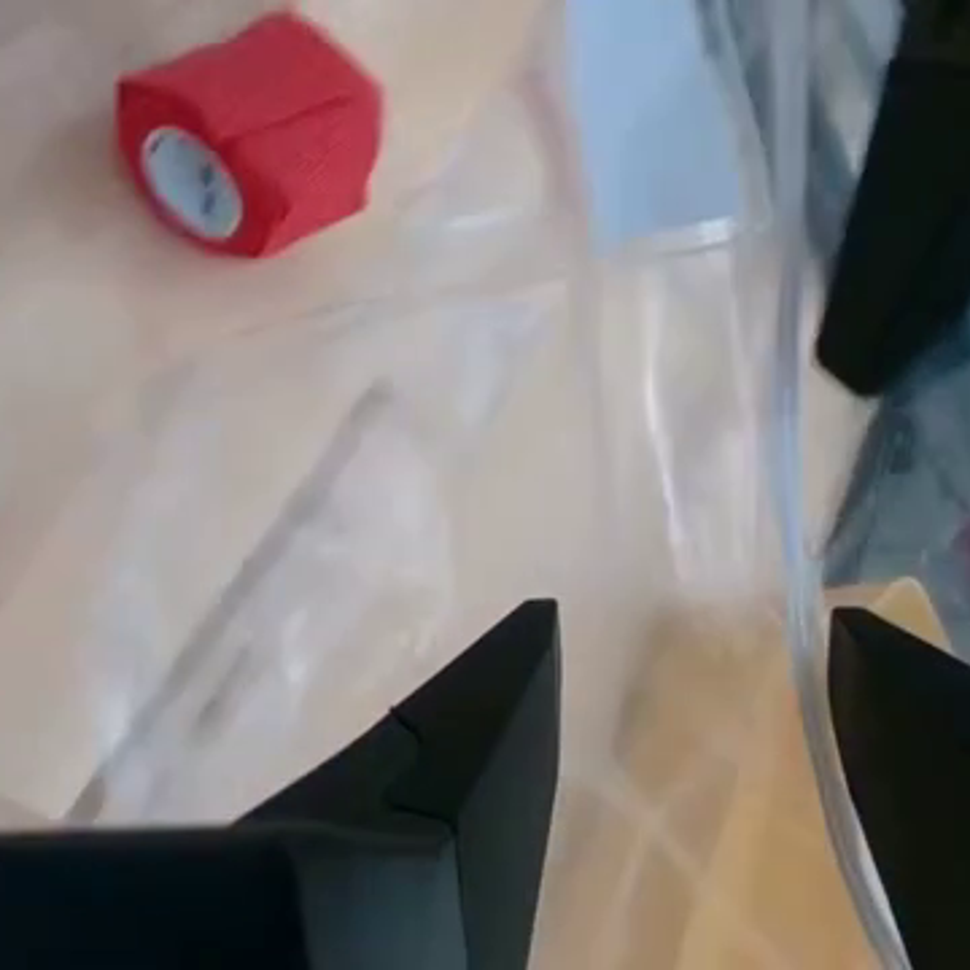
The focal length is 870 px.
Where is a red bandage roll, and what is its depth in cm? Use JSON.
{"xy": [251, 117], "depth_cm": 21.6}
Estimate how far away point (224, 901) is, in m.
0.04
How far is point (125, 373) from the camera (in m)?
0.24
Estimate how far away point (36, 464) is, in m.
0.22
